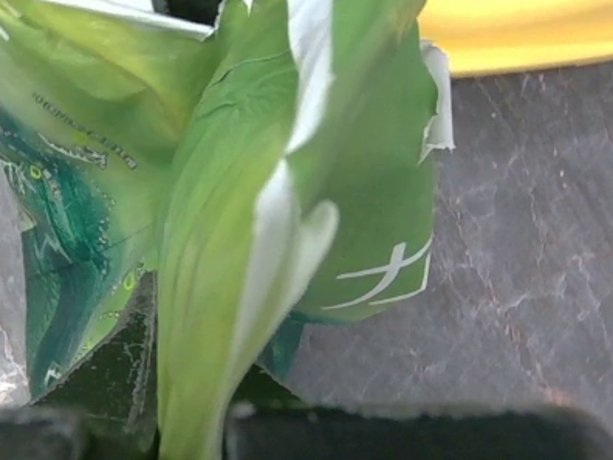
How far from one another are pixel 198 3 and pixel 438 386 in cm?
31.3

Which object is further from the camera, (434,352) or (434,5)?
(434,352)

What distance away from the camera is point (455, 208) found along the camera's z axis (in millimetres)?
415

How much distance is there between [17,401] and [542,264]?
312 mm

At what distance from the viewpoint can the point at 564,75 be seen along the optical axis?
0.450 m

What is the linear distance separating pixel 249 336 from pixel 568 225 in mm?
399

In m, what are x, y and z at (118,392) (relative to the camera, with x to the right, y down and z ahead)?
(-0.024, 0.021, 0.082)

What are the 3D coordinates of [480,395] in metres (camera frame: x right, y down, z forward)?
(0.096, 0.094, 0.409)

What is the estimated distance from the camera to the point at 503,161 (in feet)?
1.408

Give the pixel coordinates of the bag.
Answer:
[222, 178]

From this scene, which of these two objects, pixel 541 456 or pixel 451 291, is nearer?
pixel 541 456

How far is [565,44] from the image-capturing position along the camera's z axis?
1.135ft

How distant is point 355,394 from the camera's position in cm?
38.3

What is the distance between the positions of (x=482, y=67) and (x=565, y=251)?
0.156 meters

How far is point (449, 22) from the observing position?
1.025 feet

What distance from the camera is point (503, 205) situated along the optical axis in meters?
0.426

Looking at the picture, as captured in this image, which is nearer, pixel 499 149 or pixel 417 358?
pixel 417 358

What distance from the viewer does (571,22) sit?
1.093 feet
